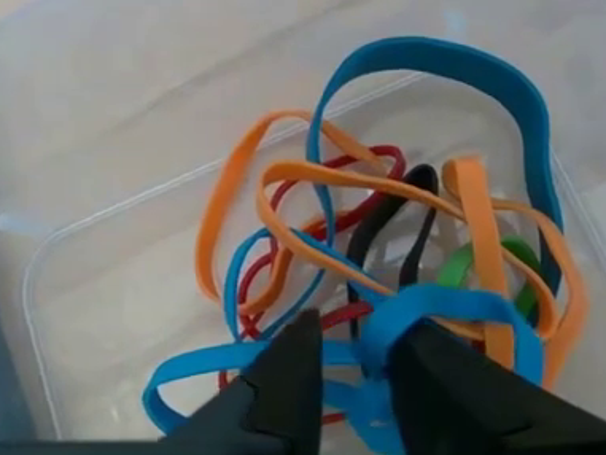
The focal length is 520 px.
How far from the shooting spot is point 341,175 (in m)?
0.134

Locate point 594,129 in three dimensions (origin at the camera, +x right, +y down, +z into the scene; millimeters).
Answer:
(89, -30, 157)

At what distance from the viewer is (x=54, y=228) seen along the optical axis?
0.594ft

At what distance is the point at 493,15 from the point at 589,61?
0.109 ft

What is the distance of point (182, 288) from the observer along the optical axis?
0.170m

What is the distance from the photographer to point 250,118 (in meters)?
0.176

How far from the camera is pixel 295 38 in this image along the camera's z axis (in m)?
0.178

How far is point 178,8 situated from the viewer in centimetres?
18.8

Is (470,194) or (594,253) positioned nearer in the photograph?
(470,194)

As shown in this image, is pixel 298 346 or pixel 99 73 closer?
pixel 298 346

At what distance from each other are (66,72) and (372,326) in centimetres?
15.6

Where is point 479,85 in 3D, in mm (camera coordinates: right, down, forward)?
(51, -41, 150)

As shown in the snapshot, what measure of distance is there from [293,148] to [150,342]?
0.079 metres

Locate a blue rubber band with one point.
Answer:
(431, 303)

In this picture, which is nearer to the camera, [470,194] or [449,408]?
[449,408]

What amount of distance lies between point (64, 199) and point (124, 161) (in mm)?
26

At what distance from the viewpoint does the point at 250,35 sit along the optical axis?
0.595 feet

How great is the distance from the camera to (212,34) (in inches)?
7.24
